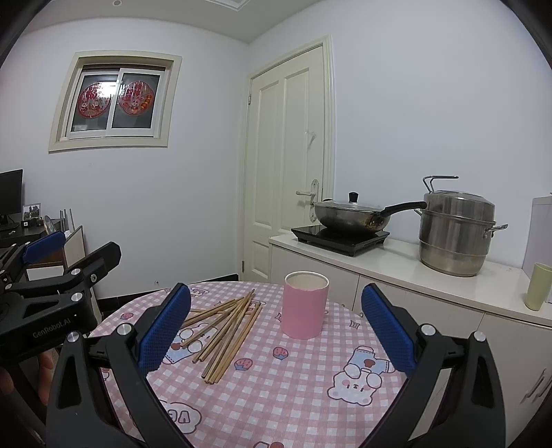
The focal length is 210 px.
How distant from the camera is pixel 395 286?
0.464m

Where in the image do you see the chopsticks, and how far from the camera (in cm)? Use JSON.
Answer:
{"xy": [226, 326], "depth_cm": 36.6}

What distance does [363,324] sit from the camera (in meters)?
0.383

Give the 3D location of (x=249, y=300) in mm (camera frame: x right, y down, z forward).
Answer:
(-59, 175, 469)

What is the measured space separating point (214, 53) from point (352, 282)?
84.26 inches

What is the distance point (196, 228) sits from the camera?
5.617 ft

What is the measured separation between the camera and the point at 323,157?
1.184 metres

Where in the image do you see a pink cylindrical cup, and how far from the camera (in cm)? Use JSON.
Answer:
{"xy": [304, 305], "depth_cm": 33.6}

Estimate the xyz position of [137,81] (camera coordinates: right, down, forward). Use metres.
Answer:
(-1.140, -1.191, 1.190)

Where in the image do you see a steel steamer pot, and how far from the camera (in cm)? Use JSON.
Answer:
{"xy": [455, 234], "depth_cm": 43.5}

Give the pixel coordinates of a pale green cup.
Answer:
(538, 291)

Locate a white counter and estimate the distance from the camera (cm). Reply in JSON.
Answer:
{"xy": [431, 276], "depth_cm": 46.1}

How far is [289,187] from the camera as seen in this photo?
142.5 centimetres

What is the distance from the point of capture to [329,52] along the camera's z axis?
1.009 m

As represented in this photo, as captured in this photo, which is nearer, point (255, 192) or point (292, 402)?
point (292, 402)

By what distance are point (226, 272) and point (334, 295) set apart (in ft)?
4.969

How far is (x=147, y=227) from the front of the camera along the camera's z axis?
1.449 metres

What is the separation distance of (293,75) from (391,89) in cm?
77.2

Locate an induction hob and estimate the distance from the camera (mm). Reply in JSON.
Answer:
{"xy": [352, 244], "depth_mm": 625}

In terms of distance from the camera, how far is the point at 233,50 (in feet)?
5.131

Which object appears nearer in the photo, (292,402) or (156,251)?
(292,402)

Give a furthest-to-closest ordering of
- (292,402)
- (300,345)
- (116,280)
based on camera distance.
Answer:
1. (116,280)
2. (300,345)
3. (292,402)

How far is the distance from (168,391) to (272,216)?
56.09 inches
